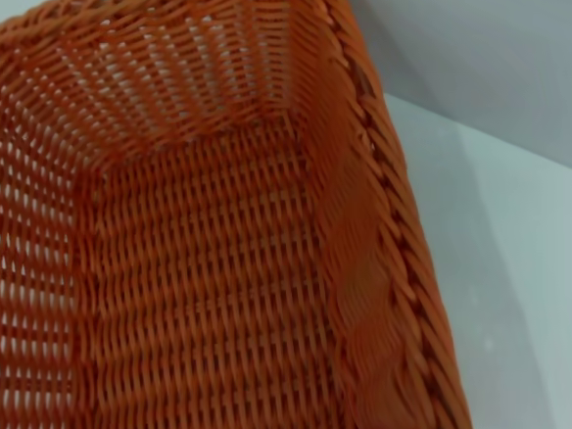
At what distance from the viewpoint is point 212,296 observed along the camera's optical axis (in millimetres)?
291

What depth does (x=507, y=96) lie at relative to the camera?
25.7 cm

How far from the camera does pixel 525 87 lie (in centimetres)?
24.5

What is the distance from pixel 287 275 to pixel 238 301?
0.027 metres

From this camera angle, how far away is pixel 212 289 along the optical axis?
0.293 metres

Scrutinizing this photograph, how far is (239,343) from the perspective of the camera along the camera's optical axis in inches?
11.02

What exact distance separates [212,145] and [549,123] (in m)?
0.173

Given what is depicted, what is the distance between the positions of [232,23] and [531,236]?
16.7cm

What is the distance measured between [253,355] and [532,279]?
5.02 inches

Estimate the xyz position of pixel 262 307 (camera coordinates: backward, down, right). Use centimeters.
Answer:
(-28.4, 4.4, -1.1)

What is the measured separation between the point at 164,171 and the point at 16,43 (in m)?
0.096

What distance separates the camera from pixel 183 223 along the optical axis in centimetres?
31.6

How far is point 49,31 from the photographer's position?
27.6 cm

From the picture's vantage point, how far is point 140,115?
0.323 meters

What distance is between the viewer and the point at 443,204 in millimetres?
283

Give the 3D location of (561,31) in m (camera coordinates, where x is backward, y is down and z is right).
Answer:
(-0.210, -0.064, 0.097)

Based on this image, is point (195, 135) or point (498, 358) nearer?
point (498, 358)

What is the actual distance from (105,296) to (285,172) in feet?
0.375

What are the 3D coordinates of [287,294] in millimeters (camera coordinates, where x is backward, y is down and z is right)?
(-281, 38, 1)

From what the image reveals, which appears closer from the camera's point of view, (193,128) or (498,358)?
(498,358)
